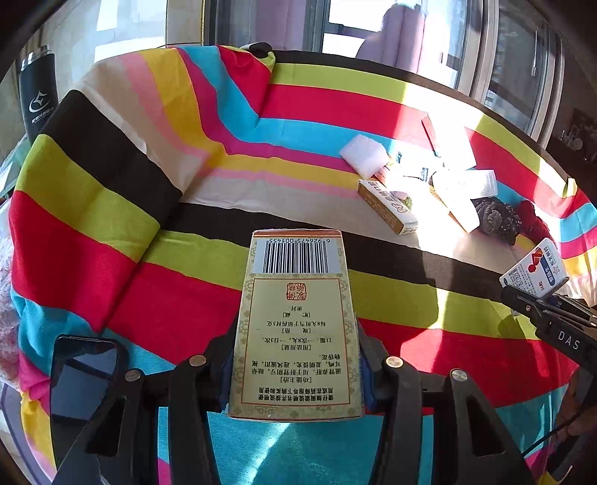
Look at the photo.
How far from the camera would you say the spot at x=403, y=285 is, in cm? About 17.2 centimeters.
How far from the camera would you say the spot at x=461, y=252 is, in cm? About 20.6 centimeters.
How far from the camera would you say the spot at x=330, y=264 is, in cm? About 10.8 centimeters.
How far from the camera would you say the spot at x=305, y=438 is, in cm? About 9.7 centimeters.
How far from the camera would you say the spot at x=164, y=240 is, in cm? About 18.1 centimeters.
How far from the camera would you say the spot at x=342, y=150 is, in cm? About 28.9 centimeters.
